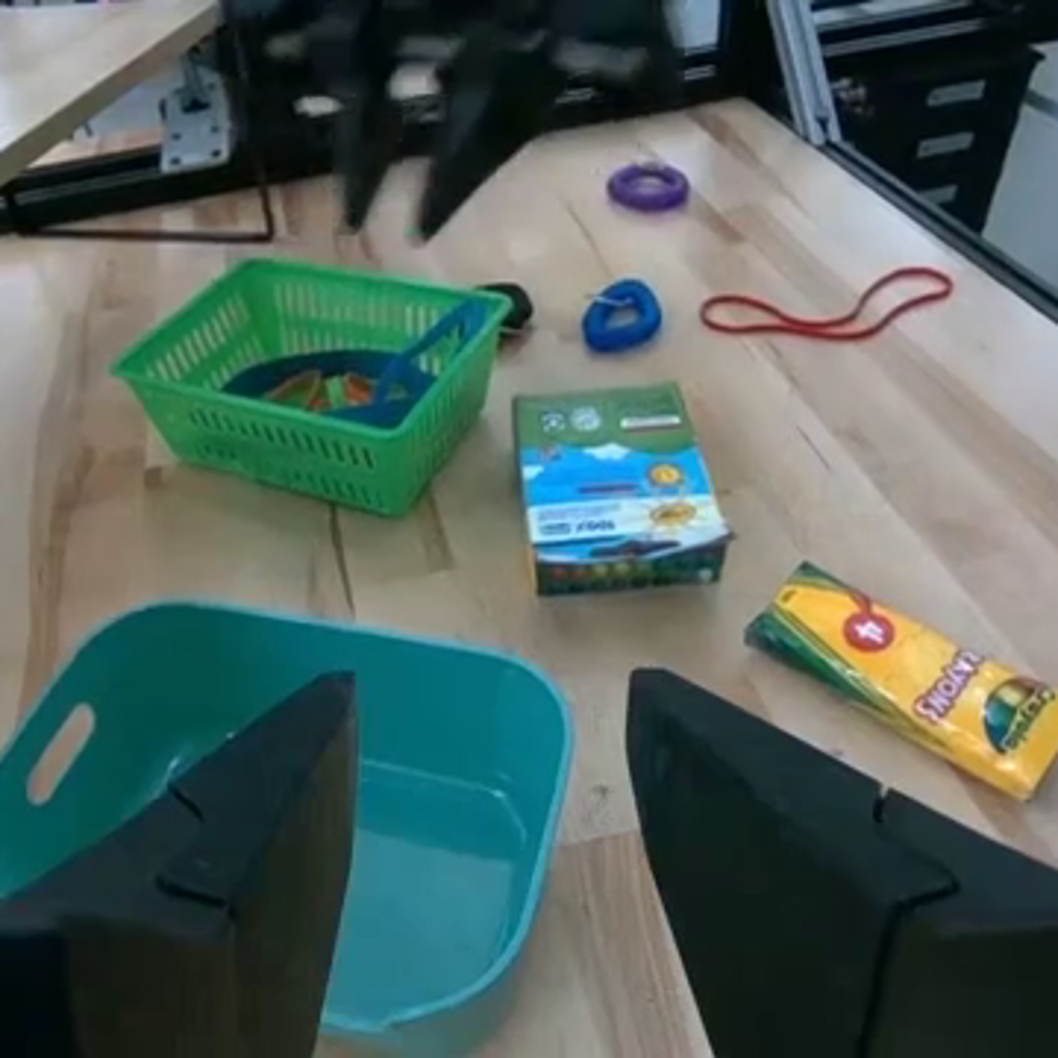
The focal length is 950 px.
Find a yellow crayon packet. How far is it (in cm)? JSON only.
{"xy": [962, 703], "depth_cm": 28.9}
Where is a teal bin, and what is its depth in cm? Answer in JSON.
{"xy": [183, 665], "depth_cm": 31.0}
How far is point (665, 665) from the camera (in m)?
0.34
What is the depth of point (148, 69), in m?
0.48
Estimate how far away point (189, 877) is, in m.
0.06
